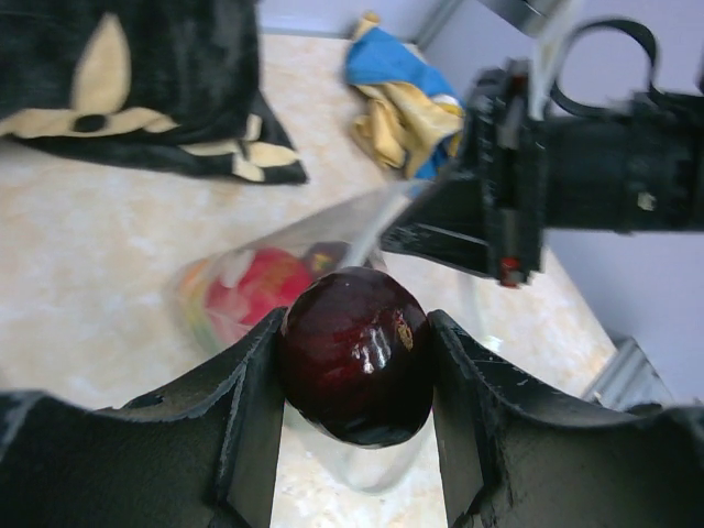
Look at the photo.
The z-distance from the camera to pixel (395, 74) is 718 millimetres.
The segment joining pixel (196, 113) and pixel (395, 74) has a length of 407 millimetres.
From the camera's viewpoint, the farther of pixel (285, 156) and pixel (102, 350) is pixel (285, 156).
Pixel (664, 119) appears at a camera distance of 175 millimetres.
The depth of pixel (285, 333) is 117 millimetres.
In the depth comparison of pixel (264, 300) and pixel (196, 113), the closer one is pixel (264, 300).
